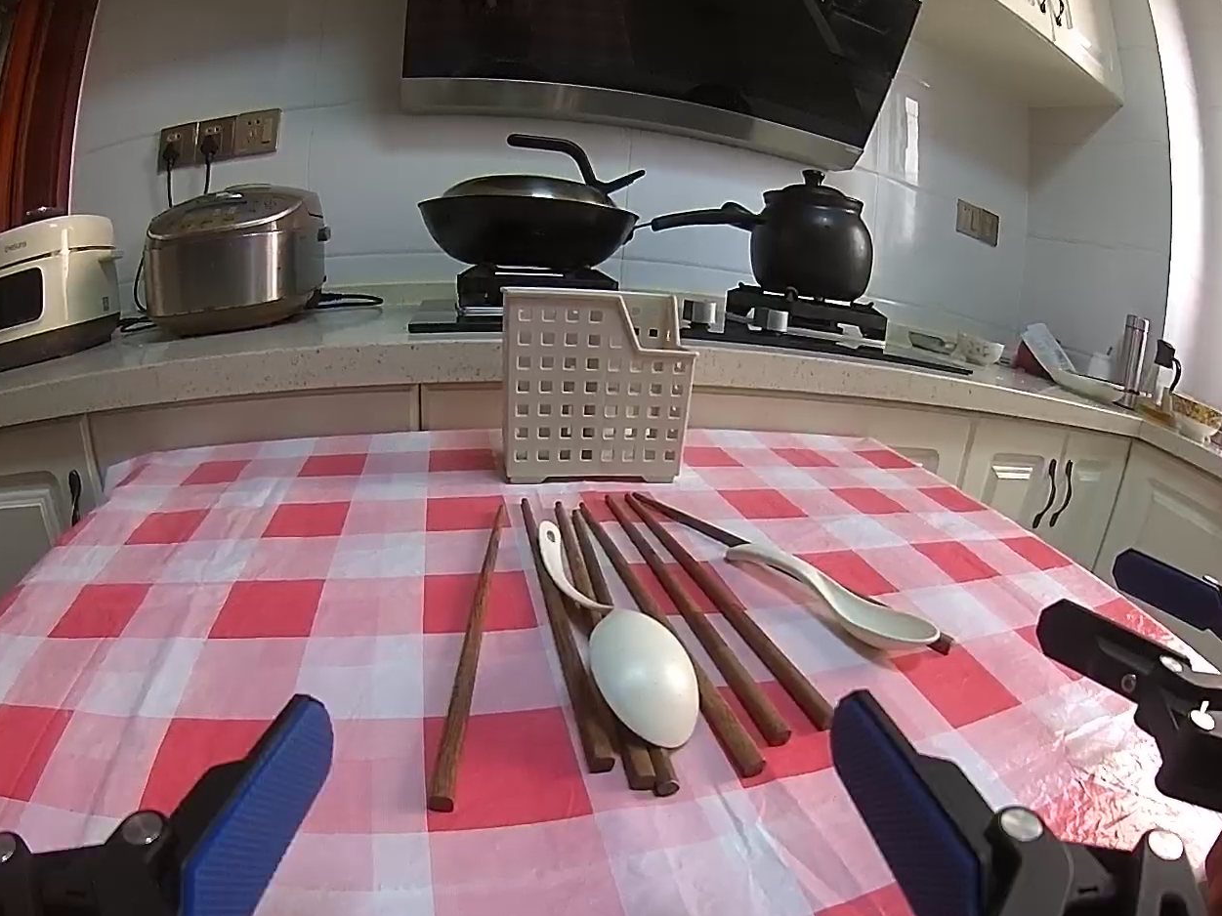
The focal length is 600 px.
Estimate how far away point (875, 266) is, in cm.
121.0
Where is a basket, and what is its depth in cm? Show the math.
Location: (592, 401)
Endpoints: (504, 385), (691, 386)
Size in the image = √((691 - 504)² + (386 - 385)²) = 187 px
True size ≈ 14.4 cm
Distance = focal length · true size / size in the image = 600 · 14.4 / 187 = 46.2 cm
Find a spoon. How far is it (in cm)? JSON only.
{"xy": [641, 666], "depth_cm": 22.0}
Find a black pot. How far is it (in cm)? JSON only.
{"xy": [809, 247], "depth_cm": 81.6}
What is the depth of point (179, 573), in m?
0.31
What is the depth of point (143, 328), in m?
0.81
